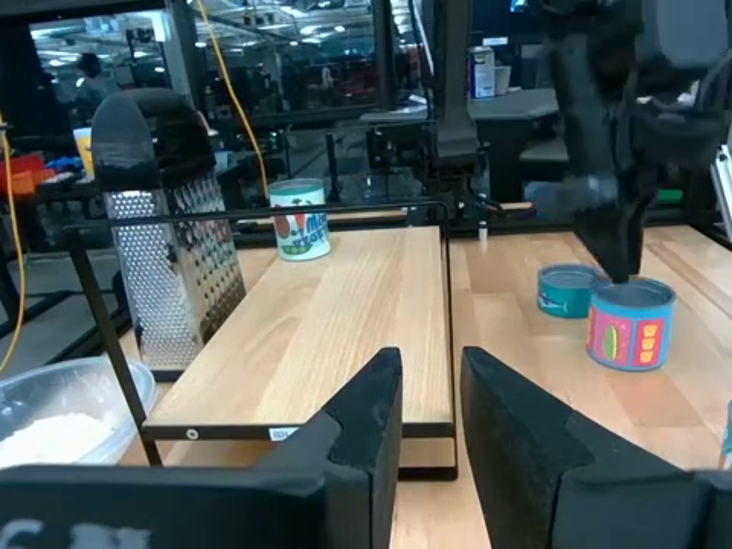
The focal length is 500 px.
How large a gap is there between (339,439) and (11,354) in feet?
8.473

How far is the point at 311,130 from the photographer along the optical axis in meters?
3.515

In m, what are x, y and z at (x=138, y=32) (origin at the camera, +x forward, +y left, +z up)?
(3.189, 1.452, 1.542)

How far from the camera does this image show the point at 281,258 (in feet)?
2.030

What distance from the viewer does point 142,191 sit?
38.9cm

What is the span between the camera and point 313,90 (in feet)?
11.413

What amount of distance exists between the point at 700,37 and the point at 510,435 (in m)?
0.374

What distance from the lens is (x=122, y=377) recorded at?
34.1 cm

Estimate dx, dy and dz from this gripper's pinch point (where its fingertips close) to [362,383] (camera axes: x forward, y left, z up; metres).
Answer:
(-0.024, 0.014, 0.001)

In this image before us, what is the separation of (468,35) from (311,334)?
0.448 metres

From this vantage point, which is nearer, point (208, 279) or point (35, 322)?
point (208, 279)

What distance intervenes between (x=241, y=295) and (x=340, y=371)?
0.669ft

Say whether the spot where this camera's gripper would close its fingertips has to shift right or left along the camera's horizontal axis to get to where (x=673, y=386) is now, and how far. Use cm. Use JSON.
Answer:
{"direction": "right", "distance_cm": 22.5}

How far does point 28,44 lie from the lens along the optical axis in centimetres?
298.9

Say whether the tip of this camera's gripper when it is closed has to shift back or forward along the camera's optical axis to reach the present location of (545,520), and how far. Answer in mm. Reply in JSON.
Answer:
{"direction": "back", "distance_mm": 48}

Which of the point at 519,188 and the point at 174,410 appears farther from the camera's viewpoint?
the point at 519,188

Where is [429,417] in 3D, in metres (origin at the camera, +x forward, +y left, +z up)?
(0.310, -0.040, -0.090)

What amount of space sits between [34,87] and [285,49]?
5.107ft

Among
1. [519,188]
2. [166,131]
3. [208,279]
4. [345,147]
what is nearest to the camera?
[166,131]

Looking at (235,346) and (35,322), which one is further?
(35,322)

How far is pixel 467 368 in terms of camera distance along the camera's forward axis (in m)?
0.095

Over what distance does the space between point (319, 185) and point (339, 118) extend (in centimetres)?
307.2

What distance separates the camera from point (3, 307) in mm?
2606

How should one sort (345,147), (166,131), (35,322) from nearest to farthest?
1. (166,131)
2. (35,322)
3. (345,147)

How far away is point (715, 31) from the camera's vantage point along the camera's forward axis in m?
0.327

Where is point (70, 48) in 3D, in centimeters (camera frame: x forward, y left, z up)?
(306.9, 180.4, 138.6)

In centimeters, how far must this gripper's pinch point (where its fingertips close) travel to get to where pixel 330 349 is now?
30.5
